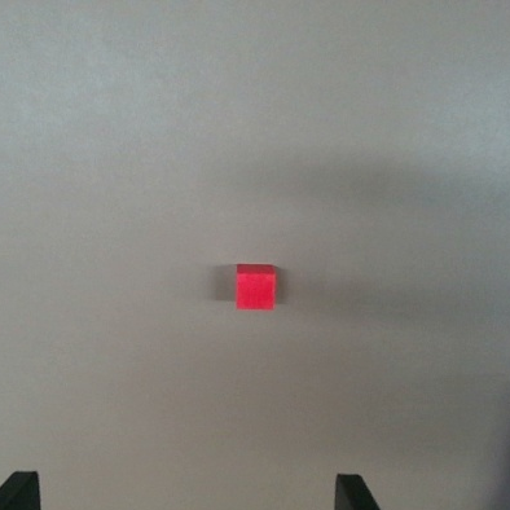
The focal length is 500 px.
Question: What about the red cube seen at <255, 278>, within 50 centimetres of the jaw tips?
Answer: Yes

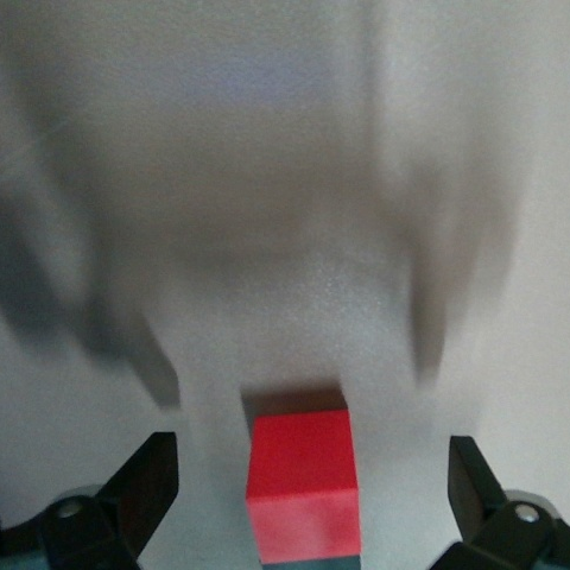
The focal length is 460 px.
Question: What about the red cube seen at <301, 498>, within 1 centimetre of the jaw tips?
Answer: No

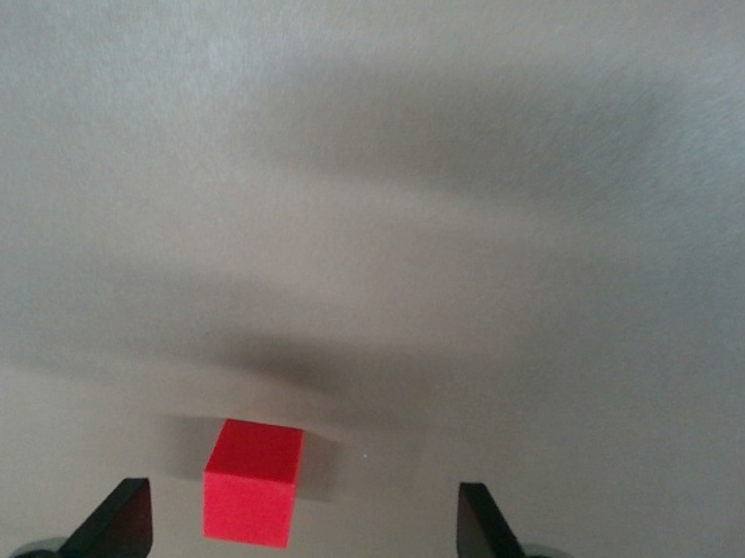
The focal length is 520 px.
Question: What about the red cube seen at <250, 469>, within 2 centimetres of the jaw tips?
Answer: No

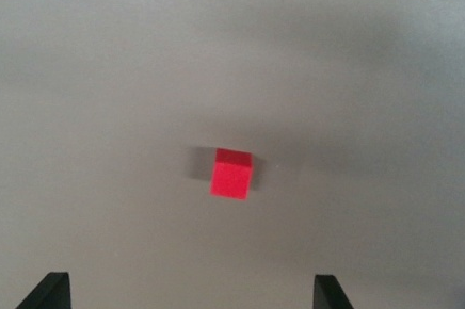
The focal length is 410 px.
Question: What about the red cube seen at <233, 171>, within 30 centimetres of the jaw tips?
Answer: Yes

